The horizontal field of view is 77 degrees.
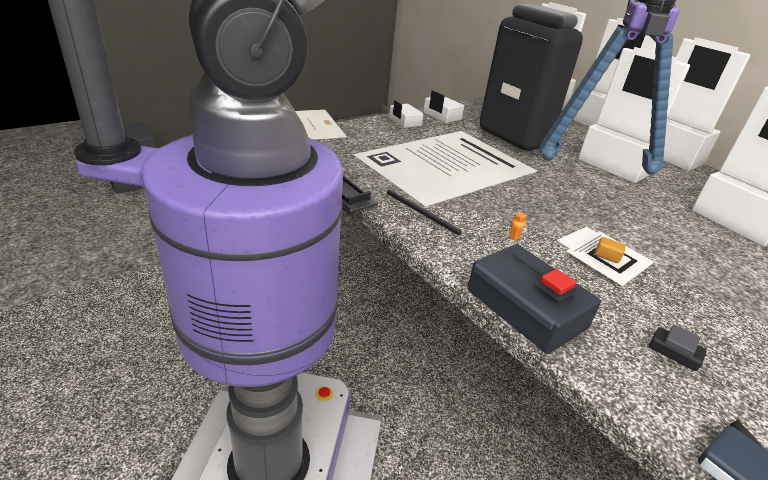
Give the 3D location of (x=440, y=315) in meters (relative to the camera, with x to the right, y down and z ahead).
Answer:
(0.236, 0.315, 2.027)

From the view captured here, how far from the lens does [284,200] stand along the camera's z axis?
2.155 feet

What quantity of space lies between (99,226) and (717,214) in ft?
8.174

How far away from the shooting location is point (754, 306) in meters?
1.092

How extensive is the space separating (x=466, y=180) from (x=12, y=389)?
158.8 cm

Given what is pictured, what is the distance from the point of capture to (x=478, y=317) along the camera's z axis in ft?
3.342

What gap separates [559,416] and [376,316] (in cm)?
76.8

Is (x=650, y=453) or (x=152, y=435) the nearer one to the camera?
(x=650, y=453)

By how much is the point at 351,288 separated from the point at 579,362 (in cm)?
131.4

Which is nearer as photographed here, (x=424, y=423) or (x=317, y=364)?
(x=424, y=423)

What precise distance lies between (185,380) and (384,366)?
687 millimetres

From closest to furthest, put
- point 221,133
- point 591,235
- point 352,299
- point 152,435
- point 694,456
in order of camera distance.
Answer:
1. point 221,133
2. point 694,456
3. point 591,235
4. point 152,435
5. point 352,299

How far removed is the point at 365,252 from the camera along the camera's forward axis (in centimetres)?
234.3

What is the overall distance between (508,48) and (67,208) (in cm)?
219.8

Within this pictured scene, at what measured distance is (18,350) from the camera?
5.524 feet

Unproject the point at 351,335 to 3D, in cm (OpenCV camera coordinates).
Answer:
(-12.6, 37.1, 188.7)

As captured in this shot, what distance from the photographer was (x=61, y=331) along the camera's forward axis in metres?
1.770

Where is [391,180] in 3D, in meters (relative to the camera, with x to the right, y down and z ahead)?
(0.022, -0.175, 1.424)

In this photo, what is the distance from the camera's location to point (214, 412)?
140.9cm

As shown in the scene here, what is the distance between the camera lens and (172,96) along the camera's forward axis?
2913 millimetres

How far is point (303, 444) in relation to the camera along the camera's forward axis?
1.229 m

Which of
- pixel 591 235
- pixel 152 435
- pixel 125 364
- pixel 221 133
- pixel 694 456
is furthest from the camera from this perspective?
pixel 125 364

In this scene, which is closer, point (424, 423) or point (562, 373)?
point (562, 373)
